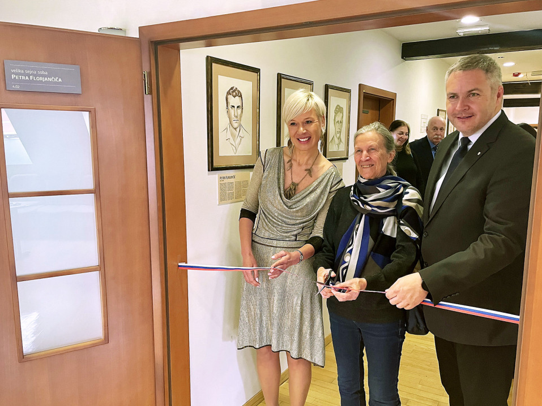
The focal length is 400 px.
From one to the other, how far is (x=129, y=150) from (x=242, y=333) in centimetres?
108

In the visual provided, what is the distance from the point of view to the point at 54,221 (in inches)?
61.1

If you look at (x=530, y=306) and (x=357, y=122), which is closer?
(x=530, y=306)

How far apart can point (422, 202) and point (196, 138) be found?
3.55ft

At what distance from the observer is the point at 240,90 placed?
2210 mm

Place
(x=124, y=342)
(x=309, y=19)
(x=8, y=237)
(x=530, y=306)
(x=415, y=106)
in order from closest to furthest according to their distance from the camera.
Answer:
1. (x=530, y=306)
2. (x=309, y=19)
3. (x=8, y=237)
4. (x=124, y=342)
5. (x=415, y=106)

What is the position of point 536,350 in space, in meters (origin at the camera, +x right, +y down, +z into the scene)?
(0.67, 0.37, 1.01)

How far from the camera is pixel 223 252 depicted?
7.29ft

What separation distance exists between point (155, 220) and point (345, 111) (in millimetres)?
2134

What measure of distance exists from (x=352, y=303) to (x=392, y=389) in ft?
1.32

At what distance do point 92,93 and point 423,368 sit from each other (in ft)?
9.01

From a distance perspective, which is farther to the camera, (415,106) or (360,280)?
(415,106)

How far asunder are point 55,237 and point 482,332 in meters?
1.61

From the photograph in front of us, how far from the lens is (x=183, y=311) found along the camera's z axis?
187cm

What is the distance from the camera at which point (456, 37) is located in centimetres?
400

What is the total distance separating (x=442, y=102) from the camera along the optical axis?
579cm

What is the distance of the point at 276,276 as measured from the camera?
1.92 metres

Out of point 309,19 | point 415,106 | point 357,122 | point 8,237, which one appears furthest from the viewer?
point 415,106

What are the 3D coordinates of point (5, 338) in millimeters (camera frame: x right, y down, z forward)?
(-974, 501, 1481)

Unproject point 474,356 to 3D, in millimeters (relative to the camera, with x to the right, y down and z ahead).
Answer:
(718, 542, 1413)

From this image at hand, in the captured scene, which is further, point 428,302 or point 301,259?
point 301,259

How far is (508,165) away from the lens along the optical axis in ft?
4.04

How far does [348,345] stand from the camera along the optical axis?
174cm
